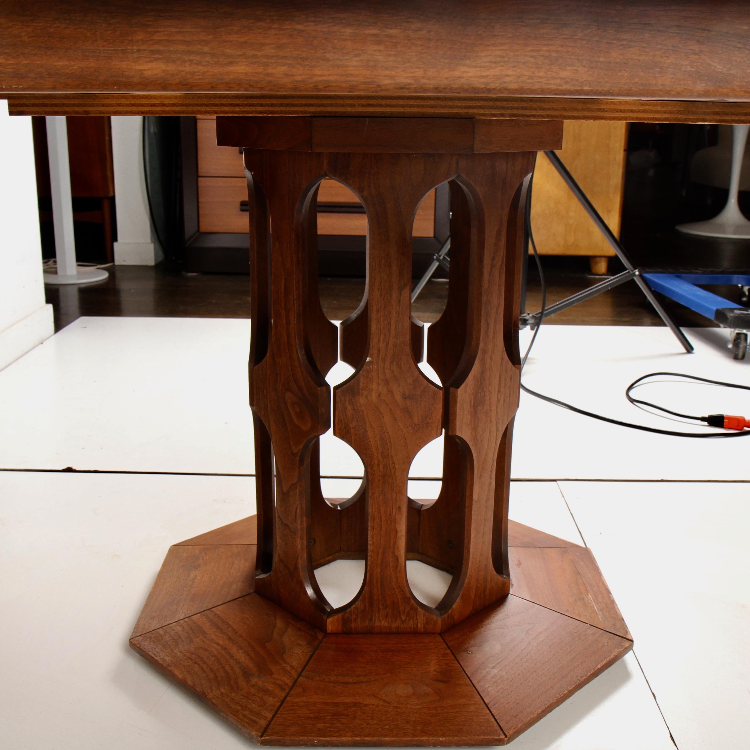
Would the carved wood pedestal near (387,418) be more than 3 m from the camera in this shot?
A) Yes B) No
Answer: B)
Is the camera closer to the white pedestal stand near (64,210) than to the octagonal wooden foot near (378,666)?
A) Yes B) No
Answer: B)
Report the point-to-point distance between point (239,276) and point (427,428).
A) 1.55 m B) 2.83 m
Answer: B)
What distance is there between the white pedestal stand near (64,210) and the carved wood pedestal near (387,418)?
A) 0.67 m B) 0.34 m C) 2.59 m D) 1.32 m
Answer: C)
